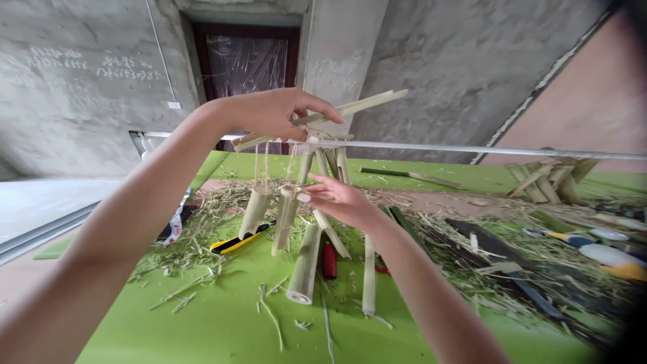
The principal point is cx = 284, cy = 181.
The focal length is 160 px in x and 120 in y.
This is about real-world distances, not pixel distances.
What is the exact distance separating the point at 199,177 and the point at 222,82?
1661 millimetres

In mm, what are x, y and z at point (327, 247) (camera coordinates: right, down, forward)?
(103, 210, 384)

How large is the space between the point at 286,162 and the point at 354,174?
0.439 meters

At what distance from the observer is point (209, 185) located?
2.353 feet

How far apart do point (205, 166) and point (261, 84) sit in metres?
1.483

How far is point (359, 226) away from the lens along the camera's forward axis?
7.92 inches

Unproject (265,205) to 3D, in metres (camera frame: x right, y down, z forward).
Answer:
(-0.033, 0.057, 0.282)

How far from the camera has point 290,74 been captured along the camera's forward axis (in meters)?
1.681

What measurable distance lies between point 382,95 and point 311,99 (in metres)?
0.133

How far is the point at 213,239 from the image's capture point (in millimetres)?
410

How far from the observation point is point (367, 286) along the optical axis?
0.296 m

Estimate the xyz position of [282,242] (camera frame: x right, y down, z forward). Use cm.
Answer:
(-0.4, 18.5, 36.3)

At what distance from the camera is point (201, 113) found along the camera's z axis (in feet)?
0.463

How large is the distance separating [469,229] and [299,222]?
536mm

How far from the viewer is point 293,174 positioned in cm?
83.1

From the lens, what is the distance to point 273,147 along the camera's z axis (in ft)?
7.052

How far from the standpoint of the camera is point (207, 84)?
169.7cm
